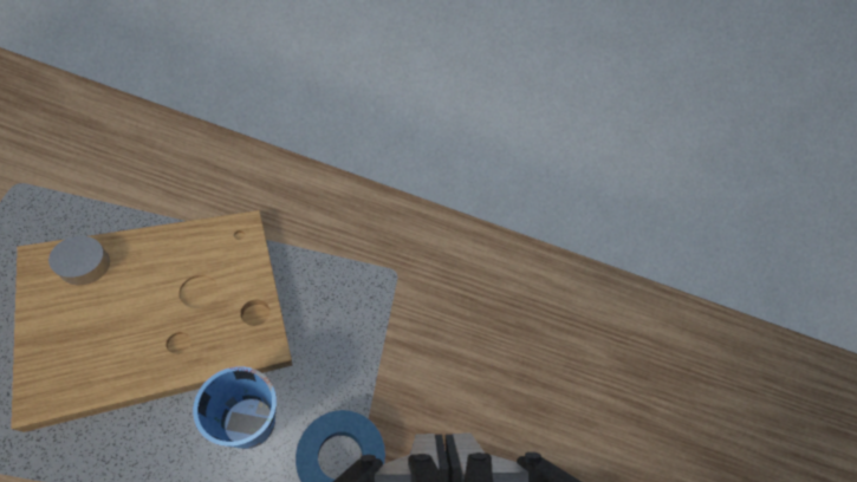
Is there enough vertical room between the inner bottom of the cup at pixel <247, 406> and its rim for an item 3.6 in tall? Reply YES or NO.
NO
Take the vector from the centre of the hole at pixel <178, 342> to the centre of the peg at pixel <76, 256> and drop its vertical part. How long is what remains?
Around 4.0 in
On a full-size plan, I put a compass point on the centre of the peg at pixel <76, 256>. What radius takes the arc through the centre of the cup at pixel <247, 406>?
Around 7.0 in
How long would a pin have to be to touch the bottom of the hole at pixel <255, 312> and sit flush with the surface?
Around 0.4 in
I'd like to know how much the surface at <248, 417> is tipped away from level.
Around 0°
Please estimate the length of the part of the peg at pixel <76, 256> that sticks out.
Around 0.5 in
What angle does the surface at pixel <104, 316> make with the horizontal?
Around 0°
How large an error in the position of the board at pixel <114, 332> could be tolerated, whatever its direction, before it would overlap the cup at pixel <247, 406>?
Around 0.6 in
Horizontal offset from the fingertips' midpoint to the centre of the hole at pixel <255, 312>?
Around 6.4 in
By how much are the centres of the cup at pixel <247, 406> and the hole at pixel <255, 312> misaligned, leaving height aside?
Around 3.2 in
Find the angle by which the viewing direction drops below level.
Around 56°
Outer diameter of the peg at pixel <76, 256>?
Around 1.4 in
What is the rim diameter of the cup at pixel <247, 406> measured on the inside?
Around 1.7 in
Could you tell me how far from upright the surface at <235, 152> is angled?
Around 90°
